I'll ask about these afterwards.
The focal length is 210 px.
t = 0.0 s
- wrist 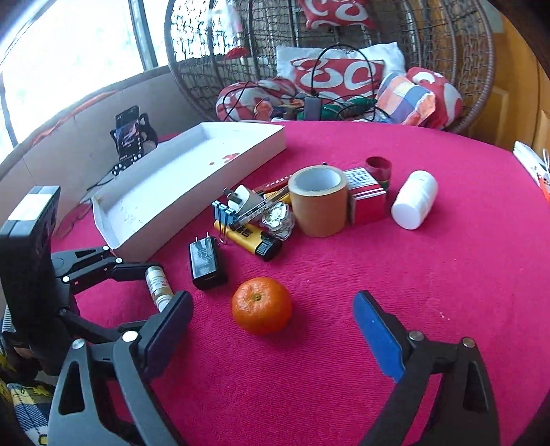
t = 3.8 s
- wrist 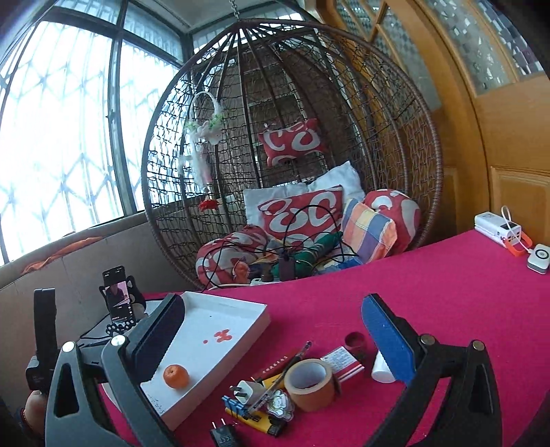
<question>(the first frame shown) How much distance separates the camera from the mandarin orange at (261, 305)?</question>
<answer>About 12.5 centimeters.</answer>
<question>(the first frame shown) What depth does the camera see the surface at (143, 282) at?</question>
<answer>About 19.2 centimeters.</answer>
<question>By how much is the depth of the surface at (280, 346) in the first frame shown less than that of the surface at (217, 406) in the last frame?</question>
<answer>7.1 centimeters.</answer>
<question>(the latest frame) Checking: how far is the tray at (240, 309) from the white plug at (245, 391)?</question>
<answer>About 20.7 centimeters.</answer>
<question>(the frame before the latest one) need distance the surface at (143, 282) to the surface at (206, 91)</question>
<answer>About 65.4 centimeters.</answer>
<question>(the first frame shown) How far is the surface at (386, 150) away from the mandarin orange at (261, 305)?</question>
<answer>About 29.6 centimeters.</answer>
